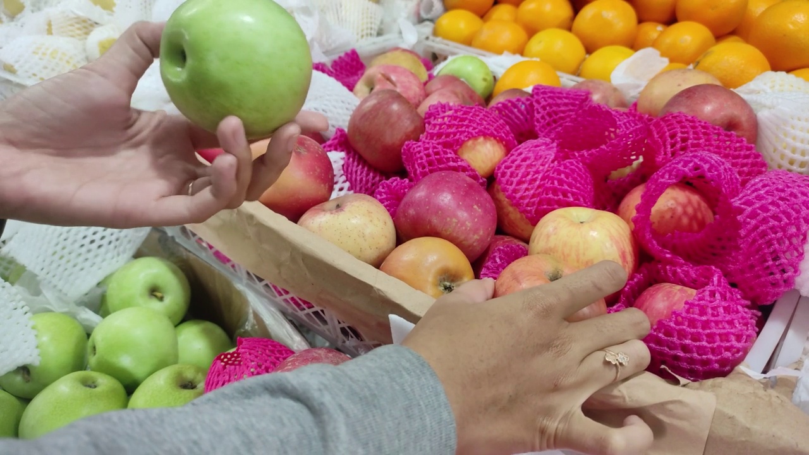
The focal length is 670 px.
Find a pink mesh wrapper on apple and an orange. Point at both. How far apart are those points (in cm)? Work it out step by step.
Pink mesh wrapper on apple: pixel (696, 322), depth ≈ 41.8 cm
Orange: pixel (733, 63), depth ≈ 67.5 cm
Difference in the image plane ≈ 27.0 cm
Depth difference = 67.5 − 41.8 = 25.7 cm
Distance = √(difference in the image plane² + depth difference²) = √(27.0² + 25.7²) = 37.3 cm
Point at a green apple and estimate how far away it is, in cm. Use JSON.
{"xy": [71, 402], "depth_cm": 49.3}
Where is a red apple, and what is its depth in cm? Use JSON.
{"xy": [540, 277], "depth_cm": 44.3}
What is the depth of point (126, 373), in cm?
53.6
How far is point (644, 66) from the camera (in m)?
0.730
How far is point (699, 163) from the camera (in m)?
0.462
